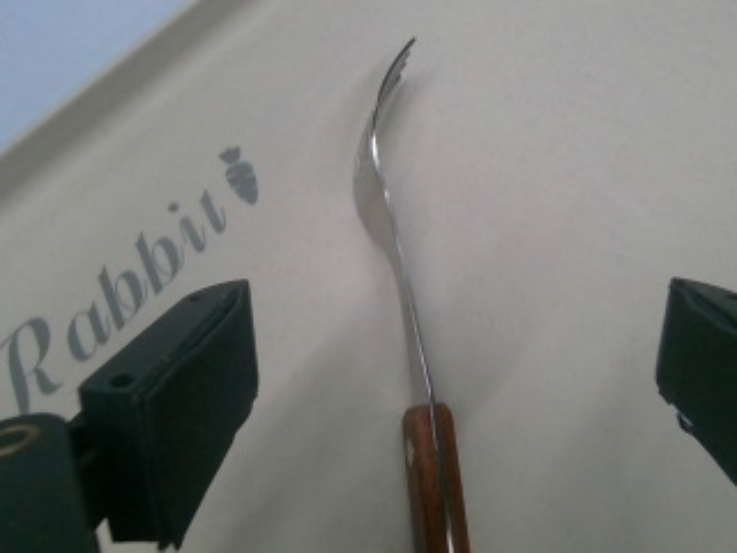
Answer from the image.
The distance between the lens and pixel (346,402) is 13.4 cm.
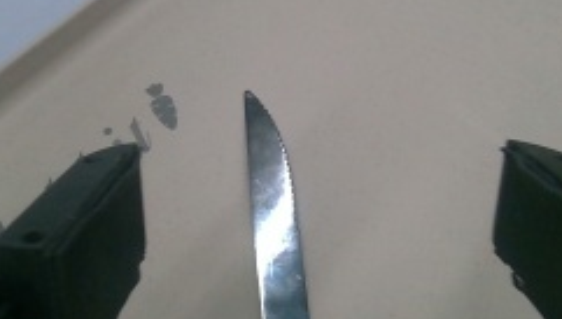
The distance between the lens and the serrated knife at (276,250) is 16.6 cm.
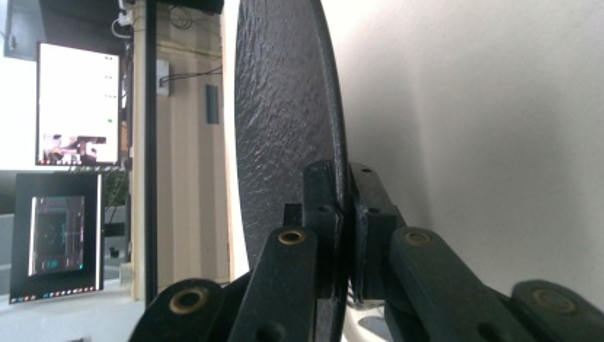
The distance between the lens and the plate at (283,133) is 17.6 cm.
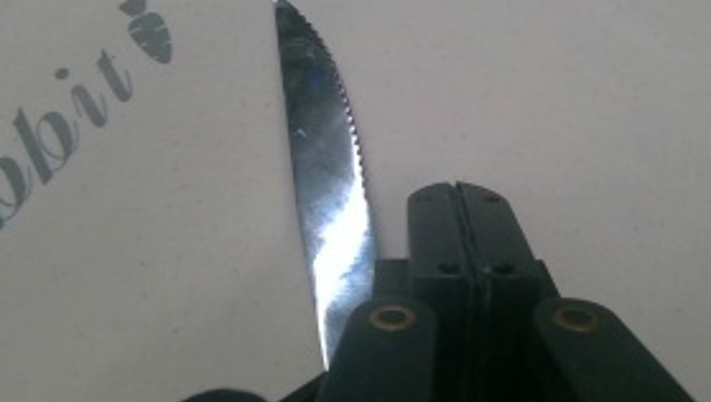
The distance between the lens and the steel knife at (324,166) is 12.4 cm.
